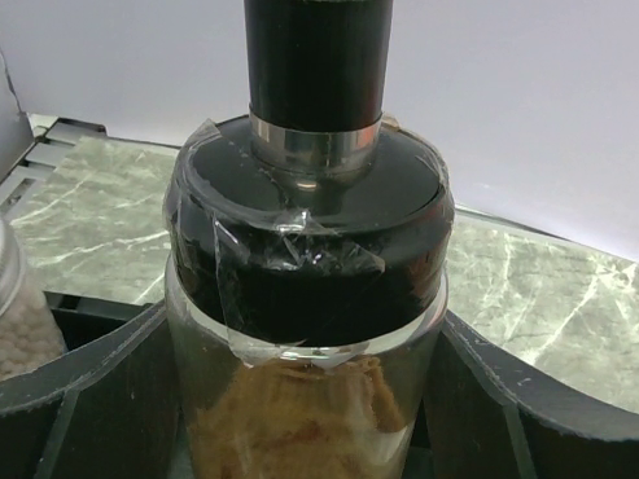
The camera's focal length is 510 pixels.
Seen from the camera, which is farther off, the black cap at pixel (x=306, y=291) or the pale wall at pixel (x=617, y=130)? Answer in JSON.
Answer:
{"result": "pale wall"}
Figure out whether the surface at (x=454, y=422) or the surface at (x=484, y=44) is nearer the camera. Answer in JSON.
Answer:
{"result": "surface at (x=454, y=422)"}
Give me the depth of the surface at (x=224, y=43). Answer in inches. Answer in JSON.
Answer:
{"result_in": 13.9}
The surface at (x=305, y=91): more than 2in from the lens or not? Answer in JSON.
Answer:
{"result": true}
What's the z-distance of the surface at (x=398, y=378) from the camera? Answer in inches. Answer in JSON.
Answer:
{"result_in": 4.2}
The surface at (x=127, y=448) is how far from the camera? Answer in inches. Answer in JSON.
Answer:
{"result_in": 3.7}
Find the depth of the surface at (x=477, y=356). Answer in inches. Answer in JSON.
Answer:
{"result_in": 3.8}
